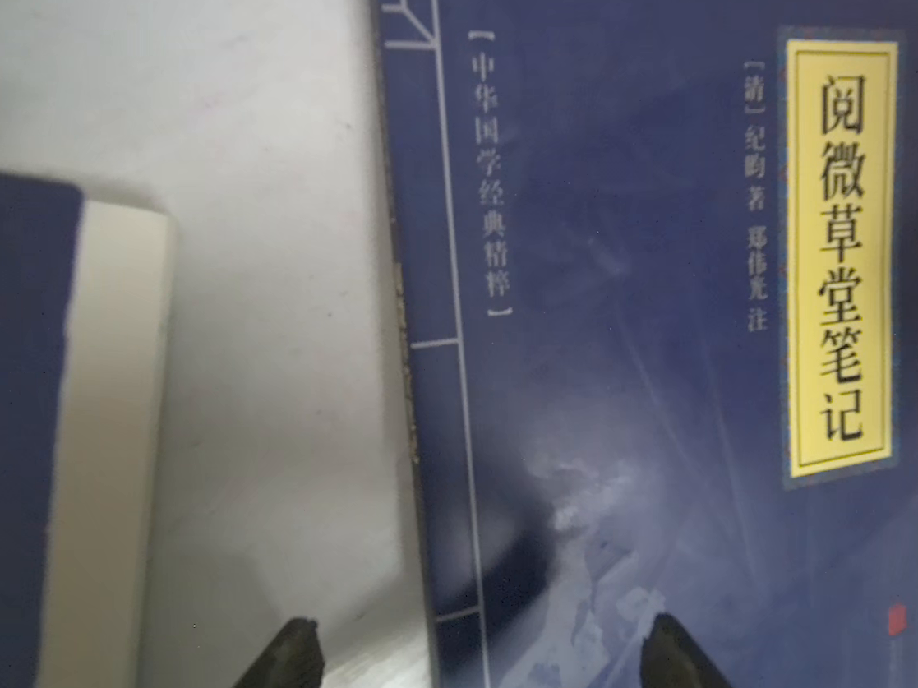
**Question:** If the blue book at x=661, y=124 were pushed a little toward the left edge of the frame, would it get farther from the centre?
**Answer:** no

**Question:** Cropping away the half of the image with the blue book, which half would be kept, right or left?
**Answer:** left

